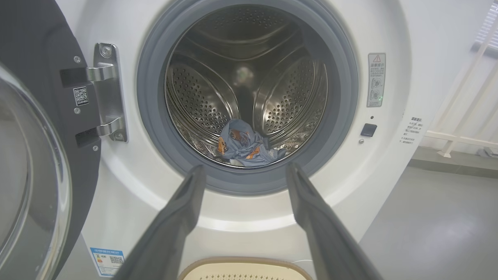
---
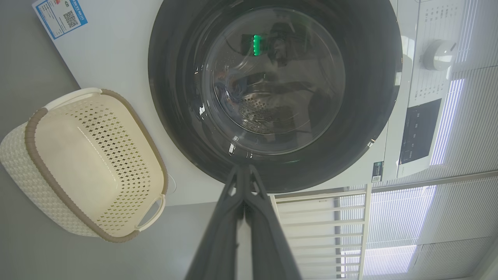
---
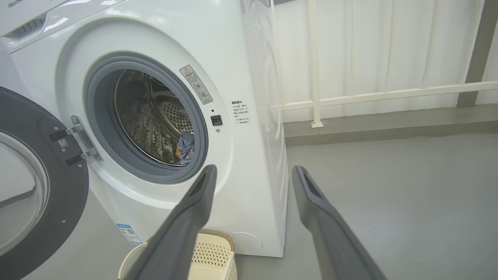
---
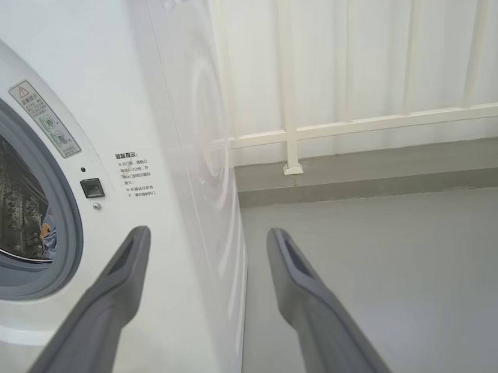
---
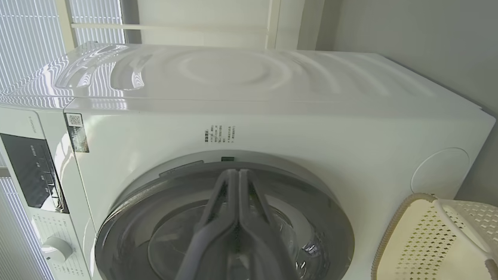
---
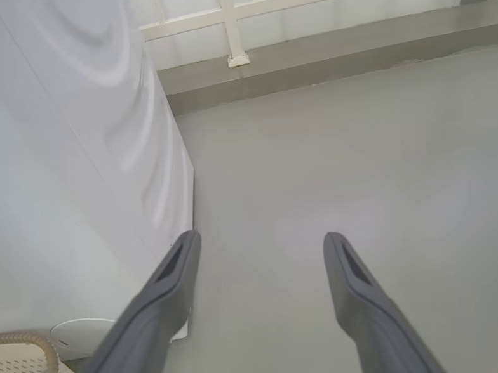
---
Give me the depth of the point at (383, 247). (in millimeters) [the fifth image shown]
Around 586 millimetres
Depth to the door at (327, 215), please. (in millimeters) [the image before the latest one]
Around 470 millimetres
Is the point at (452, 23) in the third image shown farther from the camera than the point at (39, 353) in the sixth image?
Yes
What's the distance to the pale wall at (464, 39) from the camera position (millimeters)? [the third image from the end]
Around 960 millimetres
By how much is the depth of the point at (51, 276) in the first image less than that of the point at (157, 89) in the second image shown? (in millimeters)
224 millimetres
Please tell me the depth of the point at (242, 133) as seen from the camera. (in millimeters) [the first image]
Around 457 millimetres
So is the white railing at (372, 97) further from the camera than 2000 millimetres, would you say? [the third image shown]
No
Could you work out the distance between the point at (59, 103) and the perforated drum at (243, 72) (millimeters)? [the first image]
Around 438 millimetres
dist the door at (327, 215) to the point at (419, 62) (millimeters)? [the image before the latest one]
Around 444 millimetres
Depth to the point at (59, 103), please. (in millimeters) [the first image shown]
Around 188 millimetres
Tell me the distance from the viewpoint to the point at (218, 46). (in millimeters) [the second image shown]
Around 369 millimetres
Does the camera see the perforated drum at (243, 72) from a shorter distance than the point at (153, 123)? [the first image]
No
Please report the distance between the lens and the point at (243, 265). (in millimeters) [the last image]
Around 508 millimetres
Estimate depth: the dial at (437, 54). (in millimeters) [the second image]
Around 318 millimetres
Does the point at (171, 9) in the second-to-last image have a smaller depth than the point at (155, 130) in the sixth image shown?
No
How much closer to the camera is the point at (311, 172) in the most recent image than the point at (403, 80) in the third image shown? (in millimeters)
332 millimetres
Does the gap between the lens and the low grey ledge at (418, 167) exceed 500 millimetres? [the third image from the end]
Yes
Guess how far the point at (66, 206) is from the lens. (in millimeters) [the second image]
Around 268 millimetres
